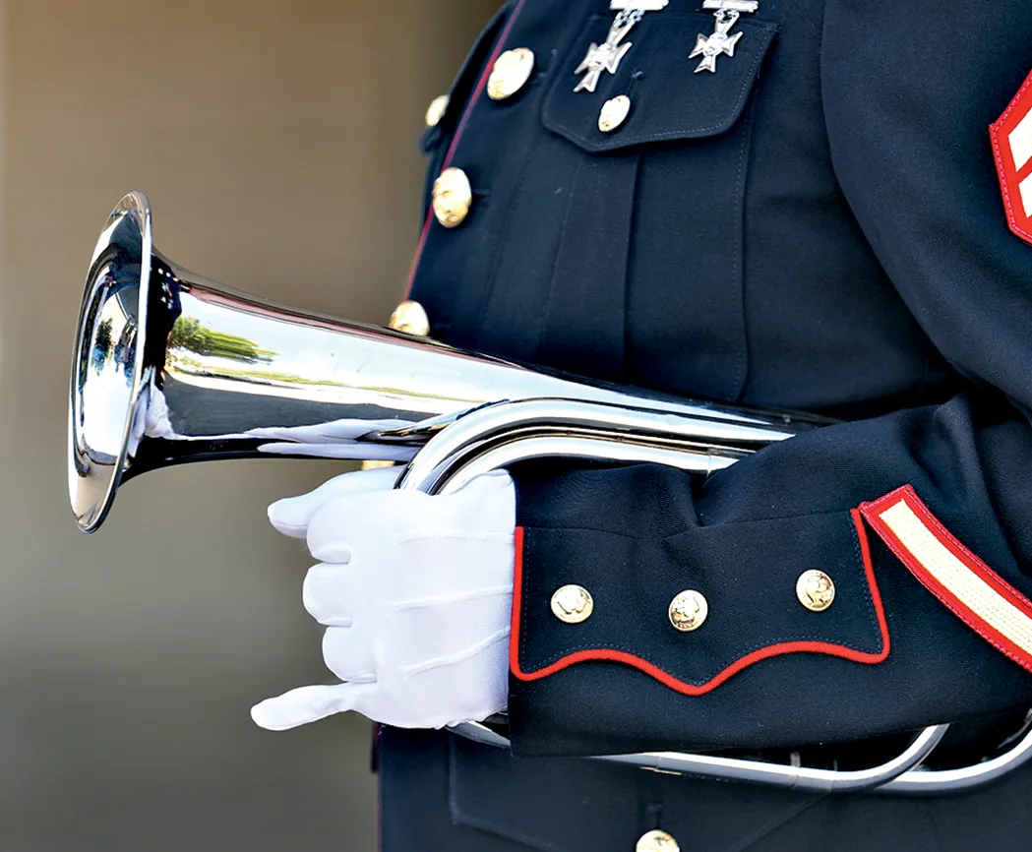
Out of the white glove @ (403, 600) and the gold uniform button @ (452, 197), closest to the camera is the white glove.
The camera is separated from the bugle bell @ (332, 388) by 76.4 cm.
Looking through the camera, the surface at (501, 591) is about 69.3 cm away.
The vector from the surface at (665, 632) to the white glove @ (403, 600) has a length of 9.2 cm.
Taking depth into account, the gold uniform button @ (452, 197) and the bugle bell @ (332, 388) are 11.7 cm apart.
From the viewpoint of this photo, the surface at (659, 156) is 76.7 cm away.
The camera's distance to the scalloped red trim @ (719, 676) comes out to 68.3 cm.
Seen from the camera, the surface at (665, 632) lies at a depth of 69.1 cm.
